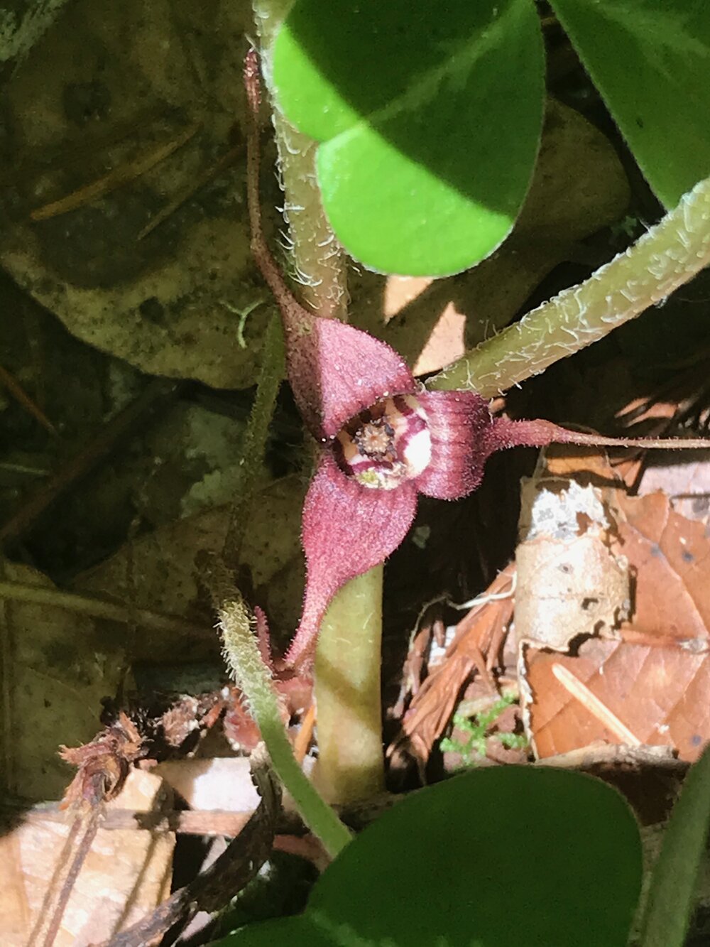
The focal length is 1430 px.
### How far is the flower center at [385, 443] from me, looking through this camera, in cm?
Roughly 14.0 cm

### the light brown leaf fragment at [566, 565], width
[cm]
Roughly 1.2 cm

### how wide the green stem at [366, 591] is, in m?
Roughly 0.006 m

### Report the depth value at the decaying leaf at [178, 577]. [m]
Roughly 0.168 m

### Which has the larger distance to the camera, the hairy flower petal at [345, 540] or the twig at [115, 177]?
The twig

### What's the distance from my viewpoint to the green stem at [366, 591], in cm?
Roughly 14.6 cm

